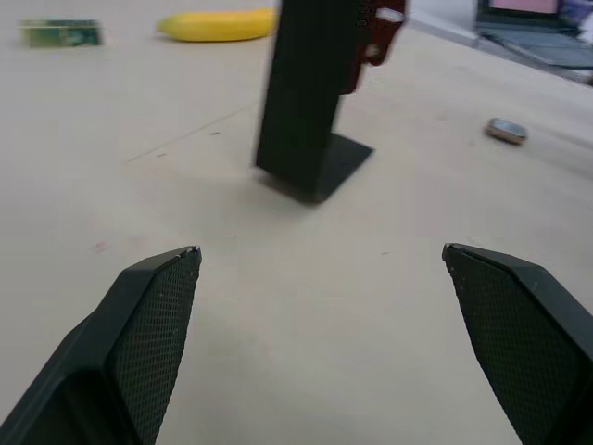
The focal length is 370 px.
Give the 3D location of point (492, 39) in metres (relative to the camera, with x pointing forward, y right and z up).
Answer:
(0.862, 0.465, 0.440)

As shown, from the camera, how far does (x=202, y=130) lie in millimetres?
304

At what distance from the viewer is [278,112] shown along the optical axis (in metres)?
0.223

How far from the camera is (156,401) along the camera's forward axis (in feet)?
0.230

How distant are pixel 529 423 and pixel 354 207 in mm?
198

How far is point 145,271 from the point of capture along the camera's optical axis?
76 millimetres

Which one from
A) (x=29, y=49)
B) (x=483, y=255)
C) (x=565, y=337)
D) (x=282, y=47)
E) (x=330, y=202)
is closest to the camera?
(x=565, y=337)

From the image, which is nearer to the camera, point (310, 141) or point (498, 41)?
point (310, 141)

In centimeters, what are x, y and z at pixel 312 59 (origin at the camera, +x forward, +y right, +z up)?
(19.6, 0.8, 8.8)

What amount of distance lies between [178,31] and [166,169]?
0.865ft

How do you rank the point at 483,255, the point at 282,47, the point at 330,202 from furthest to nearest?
the point at 330,202
the point at 282,47
the point at 483,255

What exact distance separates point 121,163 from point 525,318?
25.8 centimetres

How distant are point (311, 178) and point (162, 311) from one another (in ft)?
0.558

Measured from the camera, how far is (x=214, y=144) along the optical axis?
29.1 centimetres

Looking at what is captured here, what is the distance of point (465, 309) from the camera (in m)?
0.092

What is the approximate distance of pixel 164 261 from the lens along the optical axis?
3.25 inches

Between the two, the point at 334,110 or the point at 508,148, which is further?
the point at 508,148

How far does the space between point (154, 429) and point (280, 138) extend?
188 millimetres

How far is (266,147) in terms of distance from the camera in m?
0.240

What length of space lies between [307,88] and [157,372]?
0.174 meters

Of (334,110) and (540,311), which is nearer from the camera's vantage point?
(540,311)

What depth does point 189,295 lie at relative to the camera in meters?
0.095

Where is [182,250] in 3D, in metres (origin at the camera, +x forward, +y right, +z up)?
(0.095, -0.030, -0.007)
